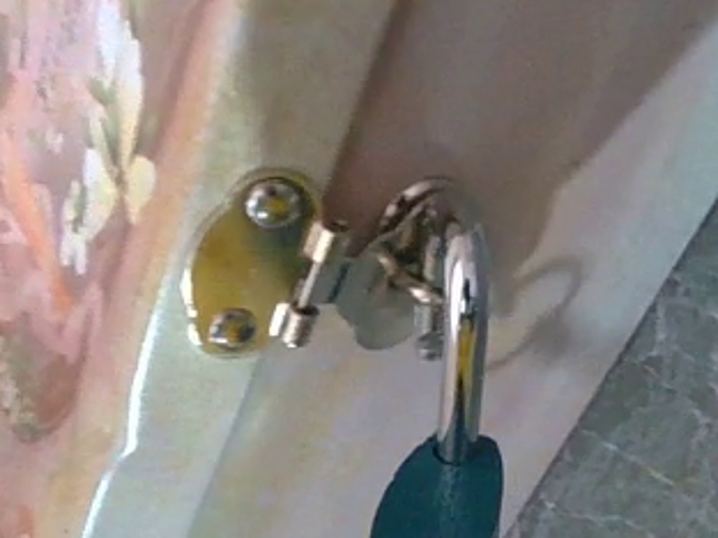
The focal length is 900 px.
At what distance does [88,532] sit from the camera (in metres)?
0.112

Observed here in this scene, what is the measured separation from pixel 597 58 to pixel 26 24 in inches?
3.37

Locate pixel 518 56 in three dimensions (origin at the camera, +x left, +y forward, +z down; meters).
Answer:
(-0.017, 0.096, -0.023)

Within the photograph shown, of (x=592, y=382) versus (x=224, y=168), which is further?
(x=592, y=382)

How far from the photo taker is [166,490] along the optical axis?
0.112m

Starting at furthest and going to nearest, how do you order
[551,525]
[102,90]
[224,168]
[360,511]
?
[551,525] > [360,511] > [102,90] > [224,168]

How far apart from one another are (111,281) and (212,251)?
19 millimetres

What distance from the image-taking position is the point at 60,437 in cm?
11.9

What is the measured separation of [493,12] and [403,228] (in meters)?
0.024

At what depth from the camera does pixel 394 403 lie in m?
0.123

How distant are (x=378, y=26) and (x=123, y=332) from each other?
0.044 metres

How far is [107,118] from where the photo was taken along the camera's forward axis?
0.107m

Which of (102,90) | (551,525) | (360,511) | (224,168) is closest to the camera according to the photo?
(224,168)

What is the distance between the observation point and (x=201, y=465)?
0.112 meters

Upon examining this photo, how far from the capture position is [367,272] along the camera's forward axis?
99 millimetres

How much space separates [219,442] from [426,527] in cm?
3.7

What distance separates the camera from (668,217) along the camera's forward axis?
131mm

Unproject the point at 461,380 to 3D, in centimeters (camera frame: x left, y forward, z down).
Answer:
(-1.0, 8.4, 1.1)

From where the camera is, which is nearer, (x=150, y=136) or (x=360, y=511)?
(x=150, y=136)

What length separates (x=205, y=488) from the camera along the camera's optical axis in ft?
0.377

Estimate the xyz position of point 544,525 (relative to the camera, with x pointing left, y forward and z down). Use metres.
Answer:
(-0.034, 0.162, 0.047)

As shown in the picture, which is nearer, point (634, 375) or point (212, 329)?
point (212, 329)
